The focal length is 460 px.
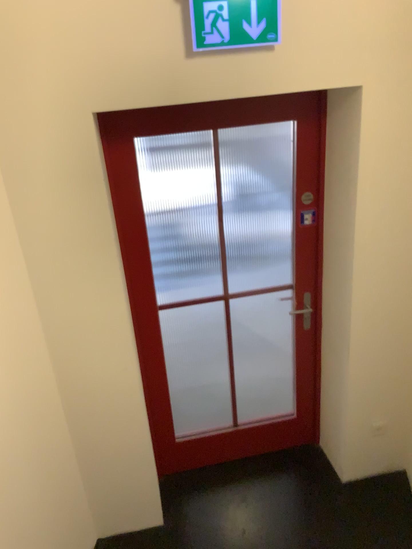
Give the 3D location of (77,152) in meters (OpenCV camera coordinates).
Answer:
(-0.47, -0.44, 1.68)

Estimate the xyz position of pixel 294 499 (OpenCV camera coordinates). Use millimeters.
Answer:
(484, 1260, 2572)

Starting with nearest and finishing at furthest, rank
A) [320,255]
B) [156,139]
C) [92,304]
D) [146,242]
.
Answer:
[92,304]
[156,139]
[146,242]
[320,255]

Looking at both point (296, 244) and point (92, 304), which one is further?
point (296, 244)

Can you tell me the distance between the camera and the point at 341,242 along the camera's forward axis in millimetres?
2141

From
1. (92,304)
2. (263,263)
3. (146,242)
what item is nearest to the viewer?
(92,304)

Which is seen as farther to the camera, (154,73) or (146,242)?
(146,242)

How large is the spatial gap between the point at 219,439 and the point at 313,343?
83cm

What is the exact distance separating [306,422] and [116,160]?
1926 mm

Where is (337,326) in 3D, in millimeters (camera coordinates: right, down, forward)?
(659, 269, 2348)

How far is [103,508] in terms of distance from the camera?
2.36 meters

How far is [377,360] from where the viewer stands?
2.35 m

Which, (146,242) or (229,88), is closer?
(229,88)

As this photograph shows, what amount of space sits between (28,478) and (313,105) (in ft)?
6.52

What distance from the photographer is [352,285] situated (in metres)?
2.14

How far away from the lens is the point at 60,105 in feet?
5.27

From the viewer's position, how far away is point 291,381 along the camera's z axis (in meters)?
3.42

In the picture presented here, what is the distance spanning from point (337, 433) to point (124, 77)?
81.8 inches

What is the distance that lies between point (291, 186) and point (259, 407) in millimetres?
1777

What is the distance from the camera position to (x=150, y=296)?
7.75ft

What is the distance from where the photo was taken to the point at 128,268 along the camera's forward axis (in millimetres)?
2230

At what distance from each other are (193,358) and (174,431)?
3.14 ft

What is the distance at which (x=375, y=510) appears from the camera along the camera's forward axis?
2469mm
